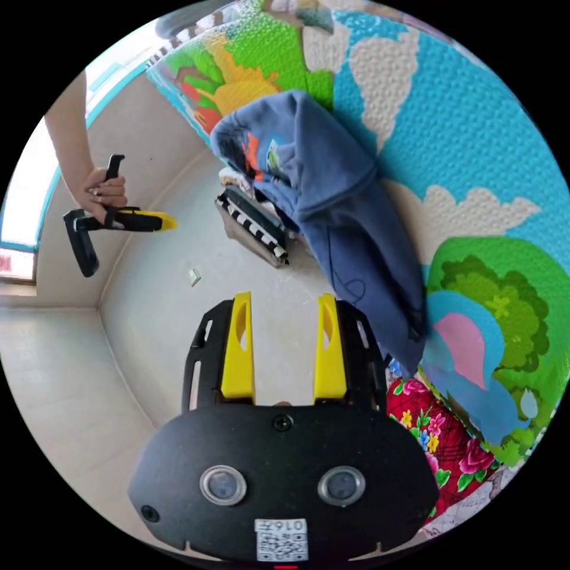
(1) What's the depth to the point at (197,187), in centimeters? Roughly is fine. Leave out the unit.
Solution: 121
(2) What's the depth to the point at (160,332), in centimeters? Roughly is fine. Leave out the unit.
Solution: 116
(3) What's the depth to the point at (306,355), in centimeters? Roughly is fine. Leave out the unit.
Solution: 100
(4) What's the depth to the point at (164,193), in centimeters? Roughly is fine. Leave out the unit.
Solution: 128
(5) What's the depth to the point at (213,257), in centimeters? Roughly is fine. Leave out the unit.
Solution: 113
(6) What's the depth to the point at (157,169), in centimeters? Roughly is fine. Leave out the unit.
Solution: 104
